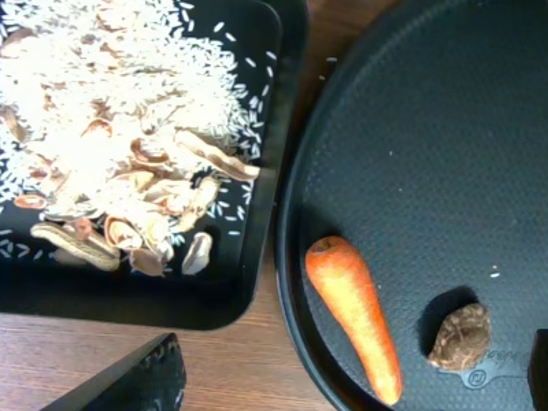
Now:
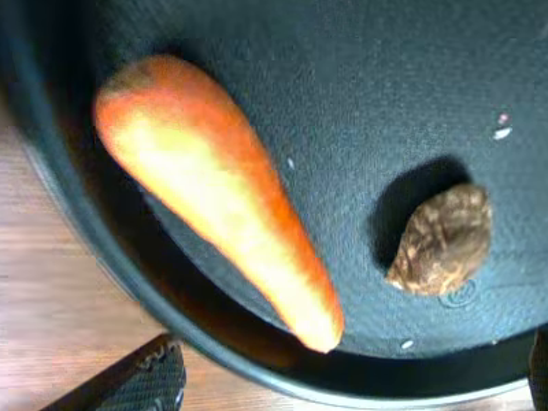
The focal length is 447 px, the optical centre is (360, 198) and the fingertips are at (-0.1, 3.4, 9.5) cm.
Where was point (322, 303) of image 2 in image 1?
[391, 368]
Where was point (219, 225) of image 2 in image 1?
[348, 315]
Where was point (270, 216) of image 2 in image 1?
[371, 311]
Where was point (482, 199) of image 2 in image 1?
[484, 312]
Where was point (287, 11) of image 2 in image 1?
[384, 215]
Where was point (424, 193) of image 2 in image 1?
[449, 308]
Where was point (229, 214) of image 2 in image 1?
[353, 309]
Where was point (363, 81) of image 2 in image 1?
[418, 247]
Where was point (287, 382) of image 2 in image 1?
out of view
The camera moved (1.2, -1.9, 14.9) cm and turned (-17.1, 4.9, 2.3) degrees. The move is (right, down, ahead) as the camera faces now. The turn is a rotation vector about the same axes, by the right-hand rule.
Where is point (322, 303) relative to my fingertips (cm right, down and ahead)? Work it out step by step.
In image 1: (391, 368)
Lens distortion: small
Without the rotation = (391, 368) rotated by (17.1, -4.9, -2.3) degrees = (355, 226)
Parallax in y = 226 - 303 = -77 px
Pixels from centre = 226 - 198 = 28 px
Depth = (focal length * move down - pixels from centre * move ahead) / parallax = (447 * (-1.9) - 28 * 14.9) / (-77) = (-849.3 - 417.2) / (-77) = -1266.5 / (-77) = 16.4 cm
Right of the camera = (x - centre x) * depth / focal length = (322 - 360) * 16.4 / 447 = -1.4 cm
Down from the camera = (y - centre y) * depth / focal length = (303 - 198) * 16.4 / 447 = 3.9 cm
Offset = (right, down, depth) - fingertips = (-1.4, 3.9, 16.4) - (-0.1, 3.4, 9.5) = (-1.3, 0.5, 6.9) cm
Between the fingers? no
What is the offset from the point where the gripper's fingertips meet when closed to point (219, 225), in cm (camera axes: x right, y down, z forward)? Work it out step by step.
In image 1: (348, 315)
Lens distortion: small
Without the rotation = (348, 315) rotated by (17.1, -4.9, -2.3) degrees = (312, 180)
Parallax in x = 312 - 219 = 93 px
Pixels from centre = 312 - 360 = -48 px
Depth = (focal length * move right - pixels from centre * move ahead) / parallax = (447 * 1.2 - (-48) * 14.9) / 93 = (536.4 - (-715.2)) / 93 = 1251.6 / 93 = 13.5 cm
Right of the camera = (x - centre x) * depth / focal length = (219 - 360) * 13.5 / 447 = -4.3 cm
Down from the camera = (y - centre y) * depth / focal length = (225 - 198) * 13.5 / 447 = 0.8 cm
Offset = (right, down, depth) - fingertips = (-4.3, 0.8, 13.5) - (-0.1, 3.4, 9.5) = (-4.2, -2.6, 4.0) cm
Between the fingers? no
